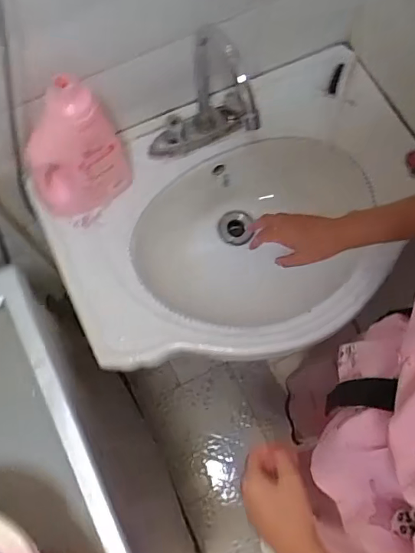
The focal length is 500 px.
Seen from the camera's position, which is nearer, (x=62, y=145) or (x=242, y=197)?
(x=62, y=145)

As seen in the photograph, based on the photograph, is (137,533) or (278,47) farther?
(137,533)

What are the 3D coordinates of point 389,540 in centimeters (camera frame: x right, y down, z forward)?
(18.0, 26.2, 48.2)

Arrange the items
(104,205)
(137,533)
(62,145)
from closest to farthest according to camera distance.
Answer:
(62,145) → (104,205) → (137,533)

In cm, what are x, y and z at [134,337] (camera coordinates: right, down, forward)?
(-10.4, 8.7, 71.4)

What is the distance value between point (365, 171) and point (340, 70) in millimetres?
178

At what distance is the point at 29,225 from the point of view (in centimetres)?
87.4

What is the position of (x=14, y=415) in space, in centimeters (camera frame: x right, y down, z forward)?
(-24.1, 17.4, 62.6)

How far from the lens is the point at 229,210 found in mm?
909

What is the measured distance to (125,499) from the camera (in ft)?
4.488

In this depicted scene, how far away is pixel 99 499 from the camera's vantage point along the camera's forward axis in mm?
561

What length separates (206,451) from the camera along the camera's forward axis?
1.447m

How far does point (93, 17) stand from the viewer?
1.924 feet

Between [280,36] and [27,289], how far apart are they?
55.9 cm

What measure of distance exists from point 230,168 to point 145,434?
88.6 cm

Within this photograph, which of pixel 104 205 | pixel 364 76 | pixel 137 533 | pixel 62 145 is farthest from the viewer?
pixel 137 533

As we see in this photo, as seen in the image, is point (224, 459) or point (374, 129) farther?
point (224, 459)

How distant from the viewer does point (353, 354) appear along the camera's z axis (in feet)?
2.021

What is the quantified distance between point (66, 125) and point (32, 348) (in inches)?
10.73

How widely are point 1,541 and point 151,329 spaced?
35.0 centimetres

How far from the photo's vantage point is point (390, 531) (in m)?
0.481

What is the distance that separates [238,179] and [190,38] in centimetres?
24.5

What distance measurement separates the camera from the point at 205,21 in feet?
2.280
